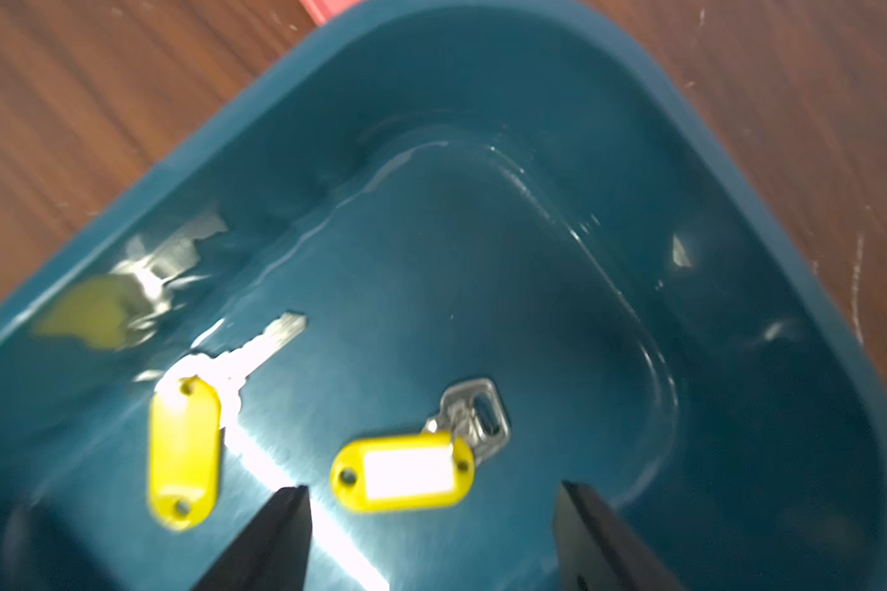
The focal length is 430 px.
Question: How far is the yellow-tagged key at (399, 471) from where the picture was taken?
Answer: 5.8 inches.

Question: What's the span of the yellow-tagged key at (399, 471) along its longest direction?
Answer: 2.0 inches.

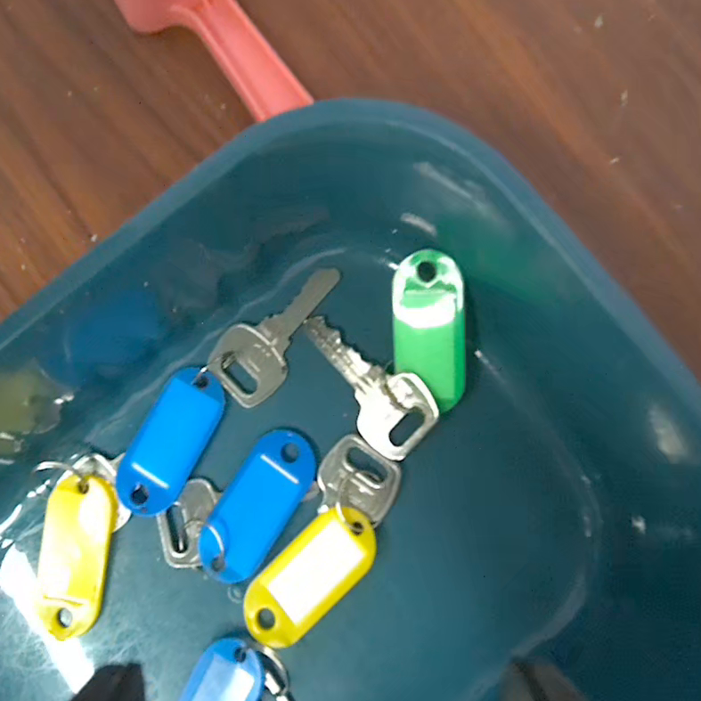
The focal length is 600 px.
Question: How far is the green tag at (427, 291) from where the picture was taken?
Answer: 7.5 inches.

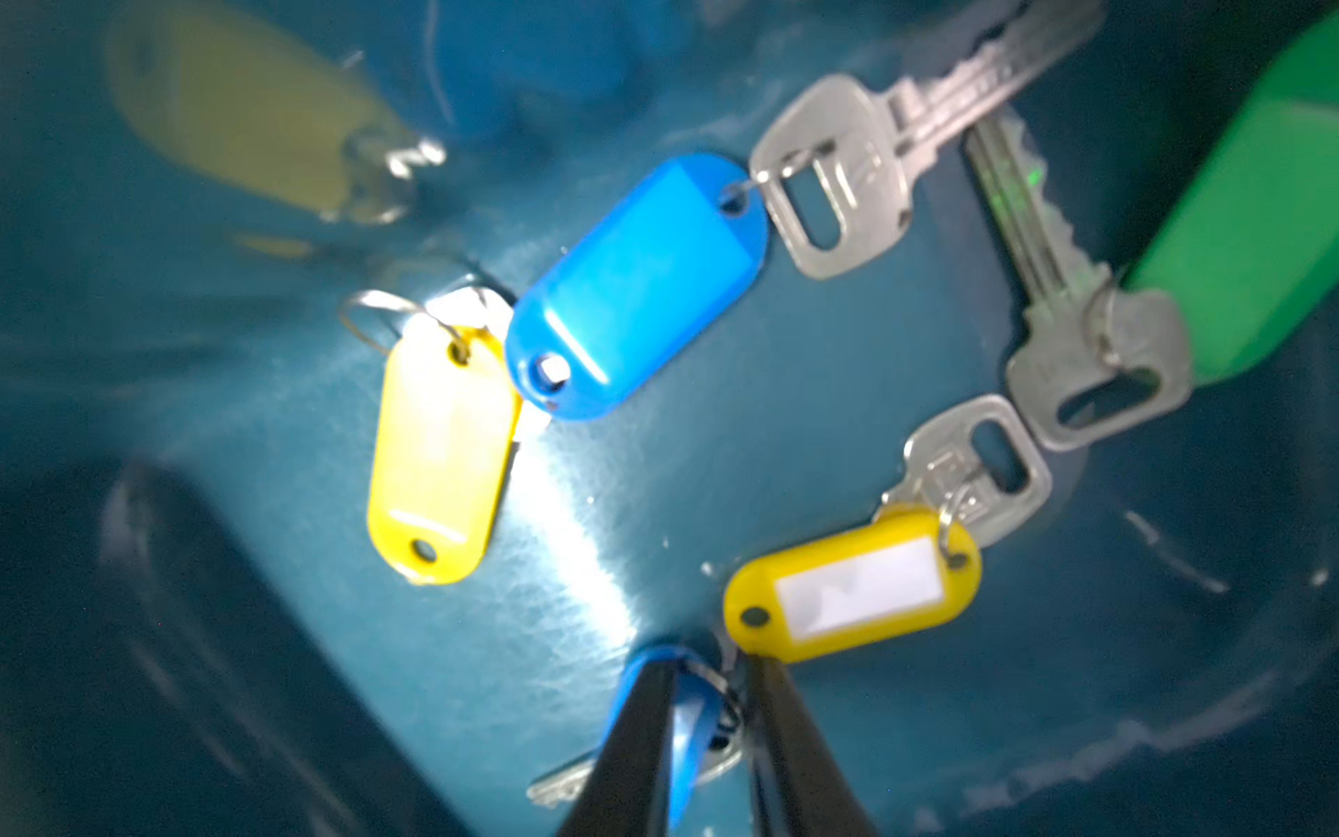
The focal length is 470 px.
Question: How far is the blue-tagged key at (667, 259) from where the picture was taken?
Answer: 2.8 inches.

